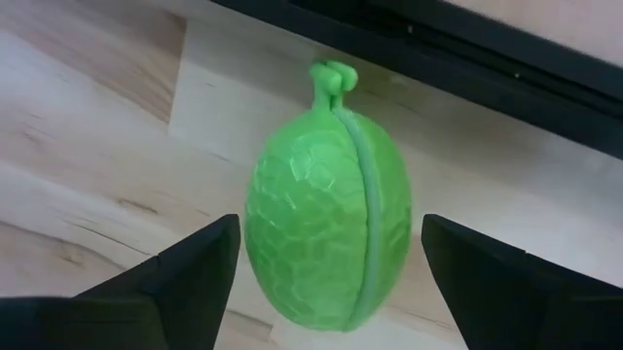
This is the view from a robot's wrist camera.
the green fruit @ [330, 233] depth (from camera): 86 mm
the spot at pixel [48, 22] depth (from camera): 117 mm
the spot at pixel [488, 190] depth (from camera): 111 mm
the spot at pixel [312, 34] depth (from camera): 93 mm
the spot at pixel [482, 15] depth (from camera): 81 mm
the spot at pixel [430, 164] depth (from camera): 112 mm
